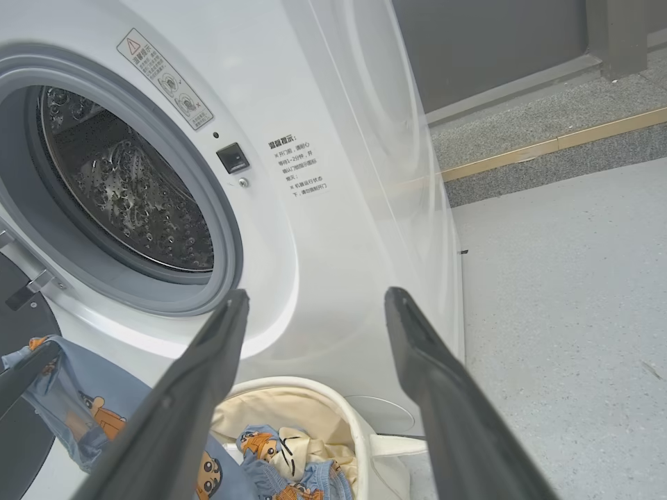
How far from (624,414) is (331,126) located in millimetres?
522

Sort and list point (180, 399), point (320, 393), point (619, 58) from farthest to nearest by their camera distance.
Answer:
point (619, 58)
point (320, 393)
point (180, 399)

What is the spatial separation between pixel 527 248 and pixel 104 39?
783mm

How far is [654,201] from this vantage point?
2.283 feet

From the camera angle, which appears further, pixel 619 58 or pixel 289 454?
pixel 619 58

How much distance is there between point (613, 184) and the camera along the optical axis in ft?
2.58

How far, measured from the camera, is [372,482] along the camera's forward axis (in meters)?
0.31

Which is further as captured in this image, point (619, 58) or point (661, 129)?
point (619, 58)

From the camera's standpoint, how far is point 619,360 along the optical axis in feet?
1.63

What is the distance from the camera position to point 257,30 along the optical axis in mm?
205

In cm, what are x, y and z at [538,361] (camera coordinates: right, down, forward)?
(31.8, 17.4, 54.5)

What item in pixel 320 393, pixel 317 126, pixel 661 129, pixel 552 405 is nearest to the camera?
pixel 317 126

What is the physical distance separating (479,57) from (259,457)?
1.15m

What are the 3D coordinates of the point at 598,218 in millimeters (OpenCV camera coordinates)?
(549, -66, 726)

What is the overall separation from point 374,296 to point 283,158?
0.15m

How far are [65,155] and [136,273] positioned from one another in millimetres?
200

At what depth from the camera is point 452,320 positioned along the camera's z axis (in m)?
0.53

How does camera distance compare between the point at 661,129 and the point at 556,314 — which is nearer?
the point at 556,314

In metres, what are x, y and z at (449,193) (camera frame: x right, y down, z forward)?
(0.308, -0.153, 0.936)

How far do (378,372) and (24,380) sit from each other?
0.33 metres

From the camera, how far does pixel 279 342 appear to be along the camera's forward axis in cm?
42.2

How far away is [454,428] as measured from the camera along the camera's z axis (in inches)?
2.74

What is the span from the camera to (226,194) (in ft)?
1.04
